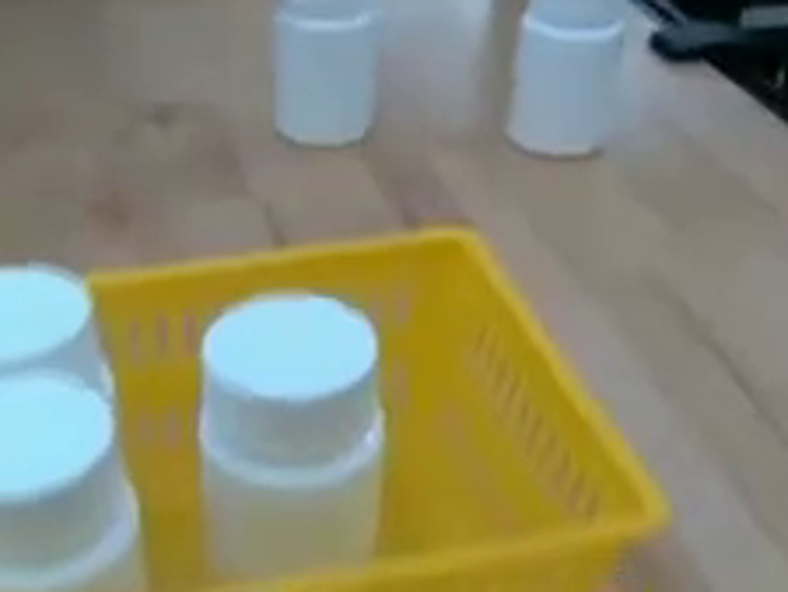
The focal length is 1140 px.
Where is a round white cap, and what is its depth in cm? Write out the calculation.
Position in the image: (288, 348)
Opposite edges: (204, 380), (376, 380)
Span in the image = 376 − 204 = 172 px
Actual span ≈ 3.3 cm
Distance from the camera = focal length × actual span / span in the image = 1140 × 3.3 / 172 = 21.9 cm
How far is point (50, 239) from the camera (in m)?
0.392
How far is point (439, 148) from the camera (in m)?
0.449
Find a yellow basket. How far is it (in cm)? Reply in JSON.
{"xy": [523, 492], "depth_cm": 25.7}
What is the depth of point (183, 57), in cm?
51.4
